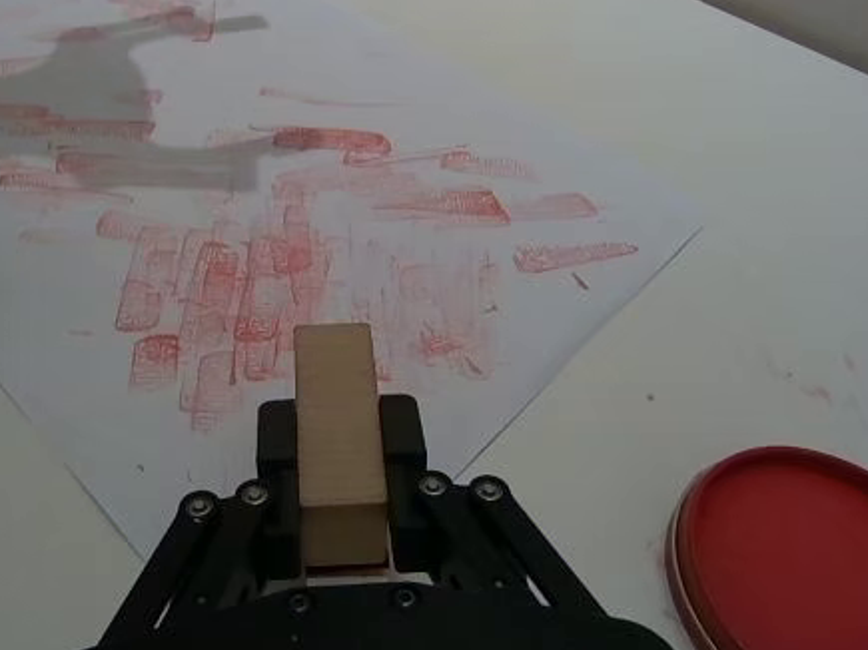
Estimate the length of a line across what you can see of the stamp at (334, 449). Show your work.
Physical span ~ 1.7 cm
Edges: (295, 451), (381, 447)
Span in pixels = sqrt((381 - 295)**2 + (451 - 447)**2) = 86 px
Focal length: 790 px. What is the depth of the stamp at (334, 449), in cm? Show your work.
Depth = focal length * physical span / span in pixels = 790 * 1.7 / 86 = 15.6 cm
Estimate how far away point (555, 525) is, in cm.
18.0
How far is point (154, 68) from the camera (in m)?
0.303
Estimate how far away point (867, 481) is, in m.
0.180
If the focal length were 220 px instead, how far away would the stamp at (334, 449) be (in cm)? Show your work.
Depth = focal length * physical span / span in pixels = 220 * 1.7 / 86 = 4.3 cm
